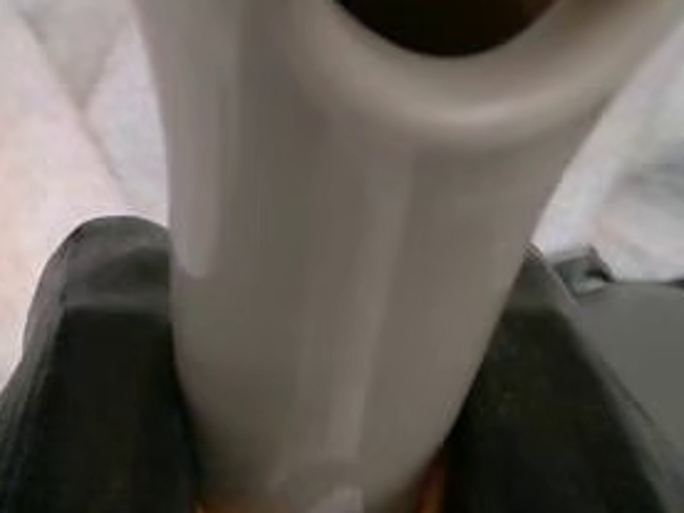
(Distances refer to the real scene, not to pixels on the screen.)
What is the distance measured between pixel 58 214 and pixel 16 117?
0.071m

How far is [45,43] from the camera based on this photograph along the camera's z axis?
645 millimetres

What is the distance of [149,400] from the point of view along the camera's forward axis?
6.9cm

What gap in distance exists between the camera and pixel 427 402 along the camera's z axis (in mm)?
66

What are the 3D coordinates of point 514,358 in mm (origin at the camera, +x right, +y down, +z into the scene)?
(12, 7, 74)

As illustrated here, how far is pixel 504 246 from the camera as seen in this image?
0.204ft

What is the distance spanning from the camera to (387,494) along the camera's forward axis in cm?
7.2

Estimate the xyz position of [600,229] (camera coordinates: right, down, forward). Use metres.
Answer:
(0.162, -0.018, 0.666)

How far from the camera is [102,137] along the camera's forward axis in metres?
0.653

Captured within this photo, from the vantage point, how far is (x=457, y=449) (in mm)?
72

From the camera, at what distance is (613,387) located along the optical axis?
73 mm

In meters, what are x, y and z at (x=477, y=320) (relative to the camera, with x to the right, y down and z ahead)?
(0.008, 0.004, 0.063)

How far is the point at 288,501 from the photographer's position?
0.071 metres
